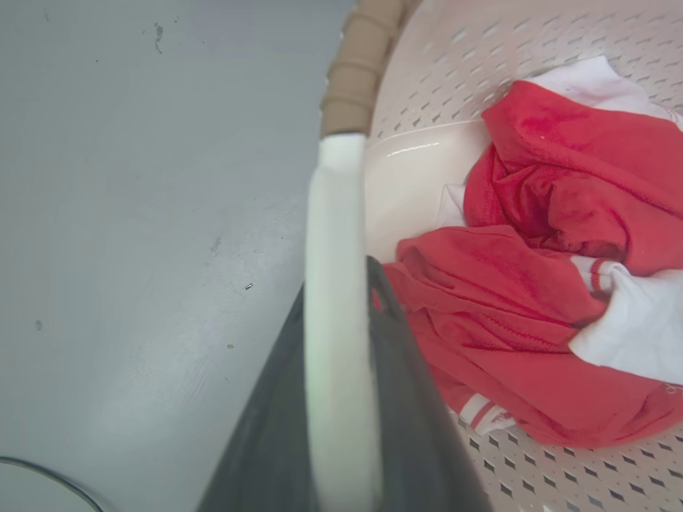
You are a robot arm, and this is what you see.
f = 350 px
Estimate, in the real 3D scene, the distance from the spot at pixel [56, 463] to the spot at pixel [216, 308]. Reply in plain English.
Estimated: 25.9 cm.

The spot at pixel [180, 151] is how far from the spot at pixel [130, 173]? Reply in plain English.
It's about 7.0 cm.

Depth of the spot at pixel [180, 151] from the viewer? Reply in plain English.
I'd estimate 46.4 cm.

From the camera, how far is the spot at pixel [38, 390]? Reply in plain English.
The camera is 45.0 cm from the spot at pixel [38, 390].

Tell me if the spot at pixel [130, 173] is beyond 30 cm from the camera.
Yes.

Under 18 cm from the camera, the spot at pixel [62, 110]?
No.

